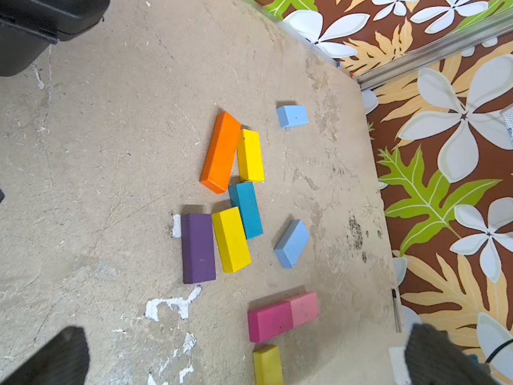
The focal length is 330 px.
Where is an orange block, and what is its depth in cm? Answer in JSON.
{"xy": [218, 167], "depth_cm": 36.6}
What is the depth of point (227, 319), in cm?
34.2
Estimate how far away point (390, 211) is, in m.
0.799
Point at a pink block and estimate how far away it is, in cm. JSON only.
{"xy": [303, 303], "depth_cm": 41.8}
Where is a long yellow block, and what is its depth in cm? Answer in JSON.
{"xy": [247, 148], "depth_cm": 40.9}
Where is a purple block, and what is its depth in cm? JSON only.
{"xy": [194, 222], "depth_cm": 32.2}
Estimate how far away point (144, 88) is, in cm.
33.4
